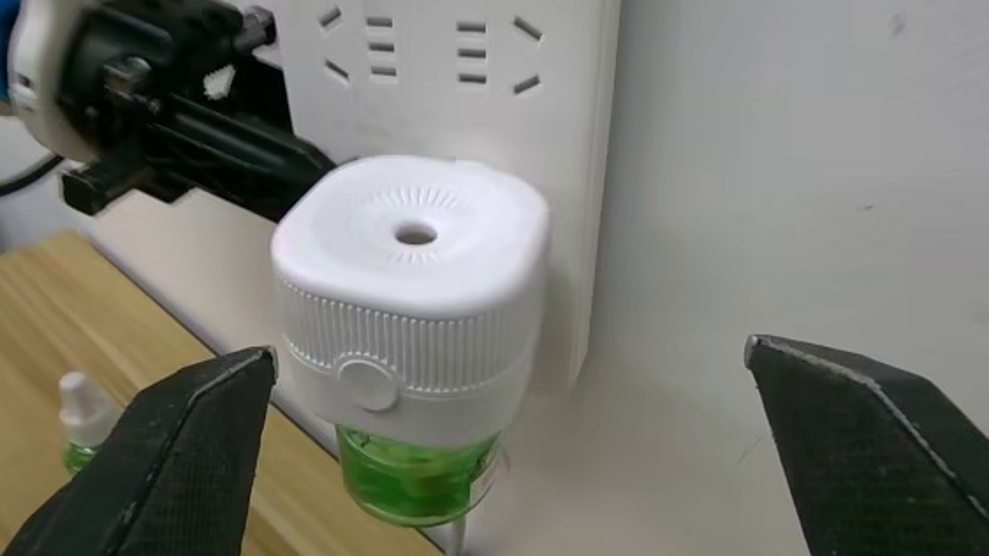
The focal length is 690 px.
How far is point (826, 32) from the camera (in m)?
0.143
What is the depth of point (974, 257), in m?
0.146
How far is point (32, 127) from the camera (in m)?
0.197
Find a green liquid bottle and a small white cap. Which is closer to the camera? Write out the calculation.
Green liquid bottle: pixel (407, 484), depth ≈ 16.8 cm
Small white cap: pixel (90, 414), depth ≈ 36.9 cm
Comparison: 16.8 < 36.9
Closer: green liquid bottle
